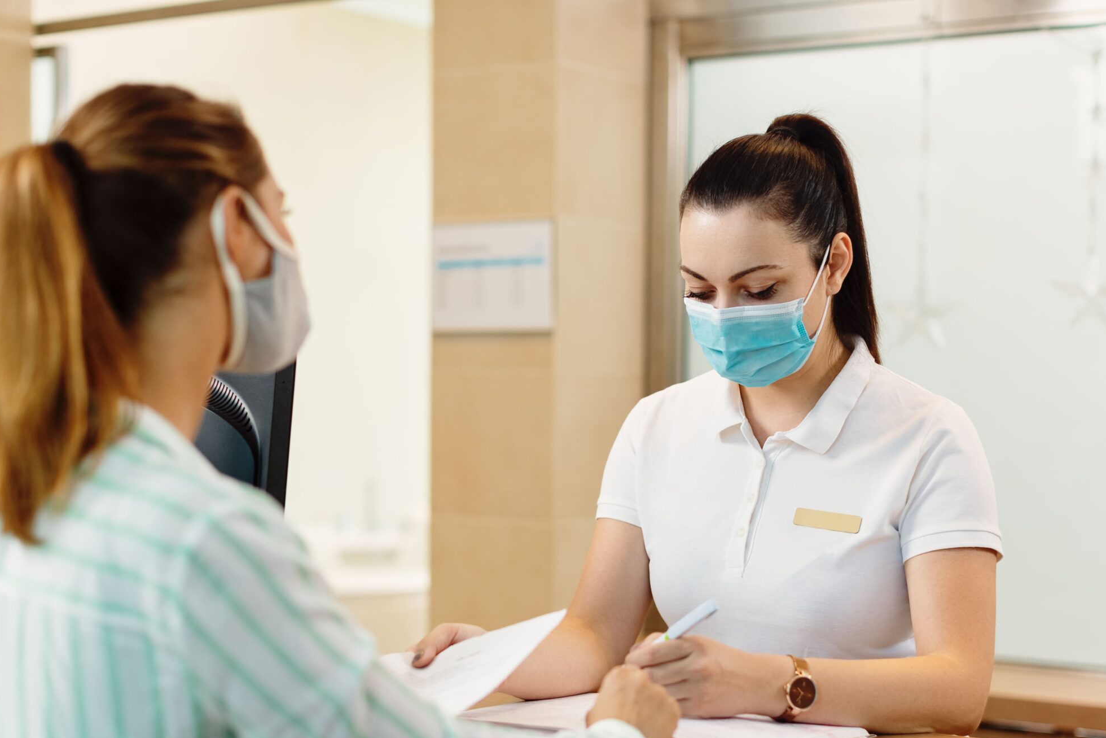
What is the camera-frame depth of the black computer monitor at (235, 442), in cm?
151.4
